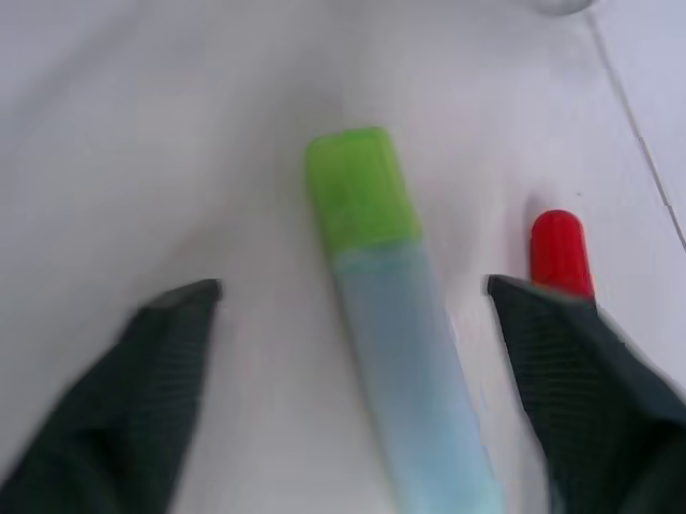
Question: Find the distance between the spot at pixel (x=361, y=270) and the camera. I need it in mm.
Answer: 111 millimetres.

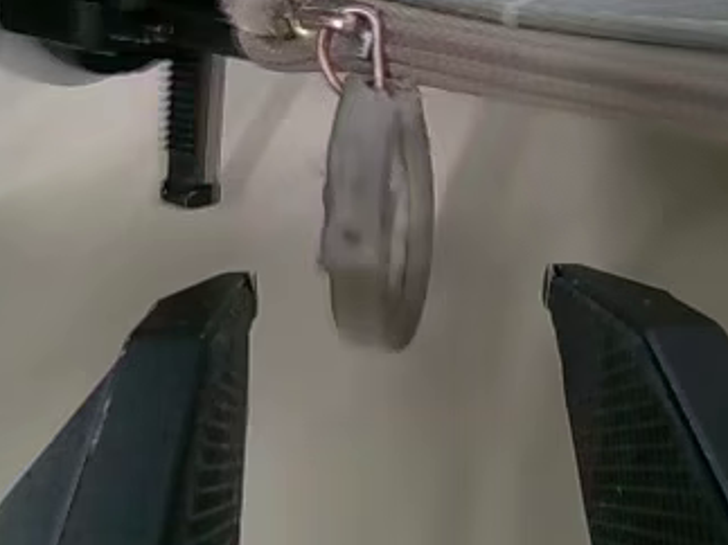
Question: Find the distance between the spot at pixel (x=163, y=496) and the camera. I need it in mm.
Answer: 63 millimetres.

